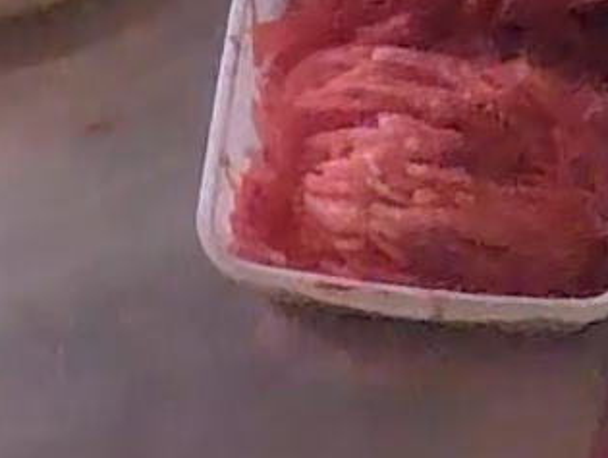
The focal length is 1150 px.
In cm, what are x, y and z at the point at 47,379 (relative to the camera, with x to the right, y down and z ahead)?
(-12.0, 7.0, 55.6)

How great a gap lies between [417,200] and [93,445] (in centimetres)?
21.9

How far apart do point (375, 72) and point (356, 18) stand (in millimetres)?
48

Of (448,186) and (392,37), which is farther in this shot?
(392,37)

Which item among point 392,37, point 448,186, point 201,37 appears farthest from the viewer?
point 201,37

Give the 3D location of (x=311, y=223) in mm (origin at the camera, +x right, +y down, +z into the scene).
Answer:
(3, -2, 445)

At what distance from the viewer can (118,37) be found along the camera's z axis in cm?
57.1

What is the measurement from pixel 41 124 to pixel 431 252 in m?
0.238

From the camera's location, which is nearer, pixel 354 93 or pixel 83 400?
pixel 354 93

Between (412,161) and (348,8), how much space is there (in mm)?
96

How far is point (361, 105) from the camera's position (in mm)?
446

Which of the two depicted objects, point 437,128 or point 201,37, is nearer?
point 437,128

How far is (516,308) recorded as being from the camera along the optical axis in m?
0.418

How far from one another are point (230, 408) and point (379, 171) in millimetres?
174

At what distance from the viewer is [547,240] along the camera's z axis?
0.435 meters

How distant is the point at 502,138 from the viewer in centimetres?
43.2

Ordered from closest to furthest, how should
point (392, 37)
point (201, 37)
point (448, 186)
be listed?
point (448, 186) → point (392, 37) → point (201, 37)

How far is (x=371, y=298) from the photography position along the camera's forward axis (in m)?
0.430

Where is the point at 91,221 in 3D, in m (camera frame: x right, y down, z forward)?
(-0.102, -0.004, 0.562)

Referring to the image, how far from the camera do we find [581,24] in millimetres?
460

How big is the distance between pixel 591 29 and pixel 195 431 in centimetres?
25.9

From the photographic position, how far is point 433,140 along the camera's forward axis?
16.98 inches

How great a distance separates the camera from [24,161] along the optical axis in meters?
0.581
